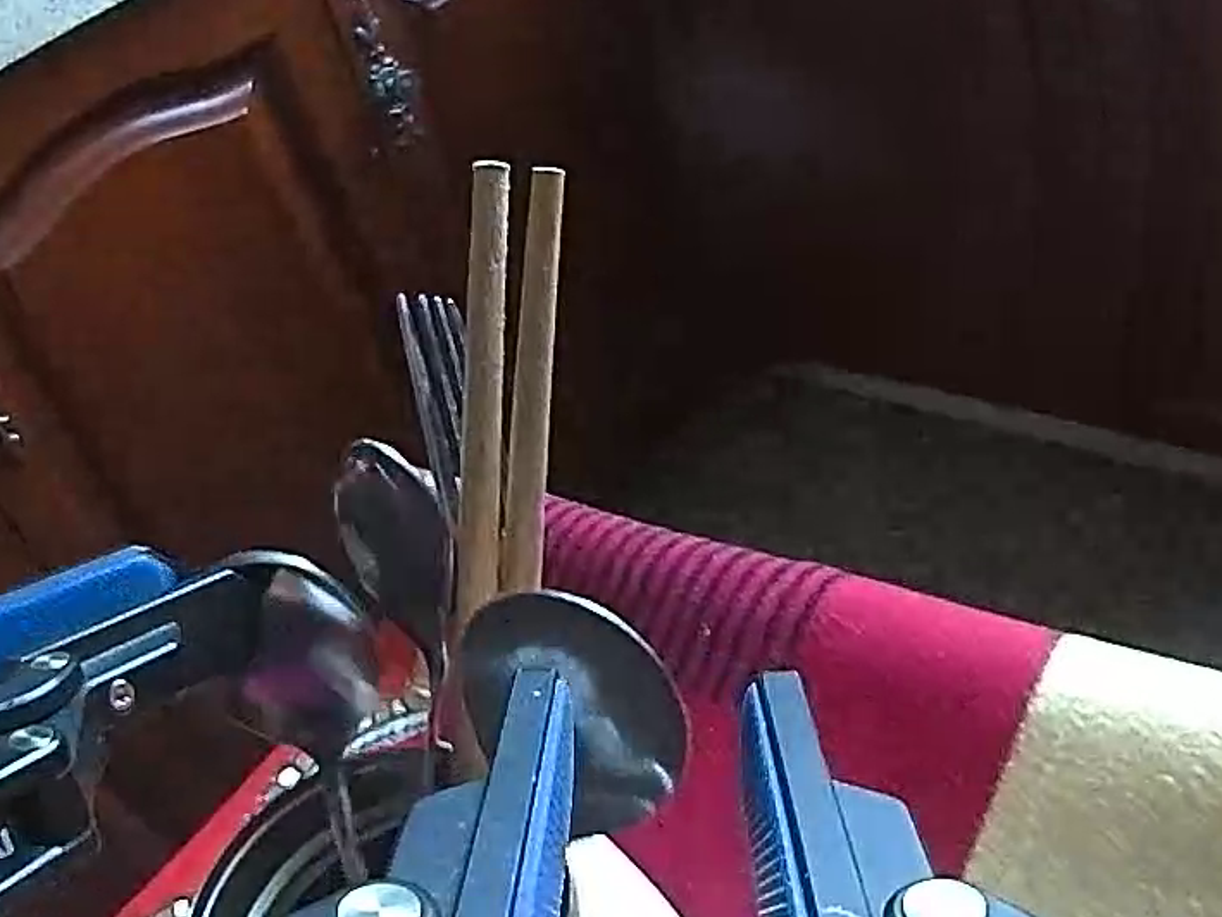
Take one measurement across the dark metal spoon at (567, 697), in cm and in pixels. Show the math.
Real size ~ 3.9 cm
Endpoints: (480, 610), (668, 798)
Apparent size = sqrt((668 - 480)**2 + (798 - 610)**2) = 266 px
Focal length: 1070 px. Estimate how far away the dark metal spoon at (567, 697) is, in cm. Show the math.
Distance = focal length * real size / apparent size = 1070 * 3.9 / 266 = 15.7 cm
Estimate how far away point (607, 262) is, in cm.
103.0
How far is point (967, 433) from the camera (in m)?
1.127
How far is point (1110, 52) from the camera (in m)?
0.769
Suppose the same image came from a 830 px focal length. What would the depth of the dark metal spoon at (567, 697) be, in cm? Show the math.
Distance = focal length * real size / apparent size = 830 * 3.9 / 266 = 12.2 cm
